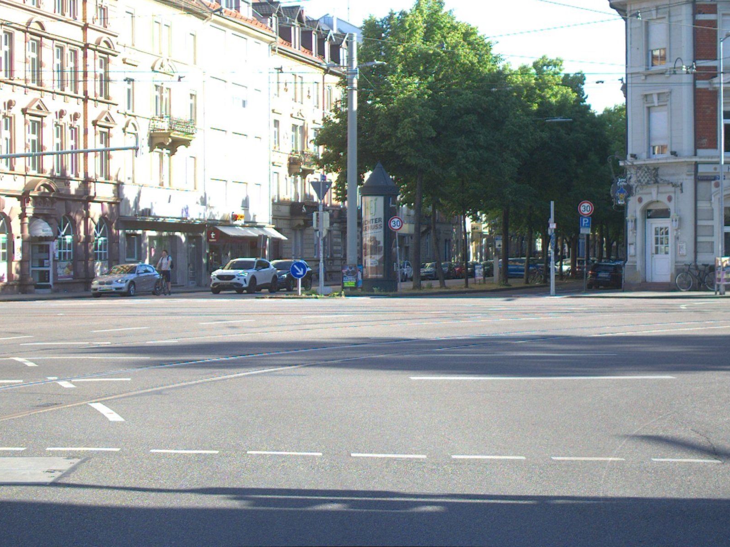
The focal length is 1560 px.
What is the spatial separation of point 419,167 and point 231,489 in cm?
6165

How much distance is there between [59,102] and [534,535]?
209 feet

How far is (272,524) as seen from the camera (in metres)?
8.34

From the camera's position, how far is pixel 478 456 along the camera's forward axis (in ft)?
36.3

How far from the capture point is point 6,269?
63.9 m

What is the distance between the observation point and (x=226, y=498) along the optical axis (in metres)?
9.06

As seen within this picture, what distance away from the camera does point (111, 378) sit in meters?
16.8

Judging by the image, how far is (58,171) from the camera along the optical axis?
69375 millimetres

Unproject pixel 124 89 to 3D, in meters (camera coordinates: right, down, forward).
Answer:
(-11.66, -8.90, 75.69)

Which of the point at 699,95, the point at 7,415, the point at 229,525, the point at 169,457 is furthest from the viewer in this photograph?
the point at 699,95

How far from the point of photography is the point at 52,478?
31.3 feet

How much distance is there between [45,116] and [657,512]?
61.9 m

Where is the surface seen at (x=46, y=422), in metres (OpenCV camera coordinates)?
(-2.59, 1.20, 12.70)

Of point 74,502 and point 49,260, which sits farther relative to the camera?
point 49,260

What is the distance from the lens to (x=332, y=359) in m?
19.4

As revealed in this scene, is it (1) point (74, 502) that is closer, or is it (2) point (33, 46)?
(1) point (74, 502)

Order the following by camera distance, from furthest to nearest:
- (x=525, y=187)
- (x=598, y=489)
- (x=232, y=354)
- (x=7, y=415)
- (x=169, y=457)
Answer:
(x=525, y=187)
(x=232, y=354)
(x=7, y=415)
(x=169, y=457)
(x=598, y=489)

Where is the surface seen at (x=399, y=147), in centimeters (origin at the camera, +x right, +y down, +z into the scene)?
(153, -547, 6851)

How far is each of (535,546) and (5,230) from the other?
59378mm

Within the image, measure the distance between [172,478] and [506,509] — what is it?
218 cm

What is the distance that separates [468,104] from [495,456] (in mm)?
57634

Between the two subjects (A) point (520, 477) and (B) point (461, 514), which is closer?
(B) point (461, 514)

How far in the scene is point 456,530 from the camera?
8311 millimetres
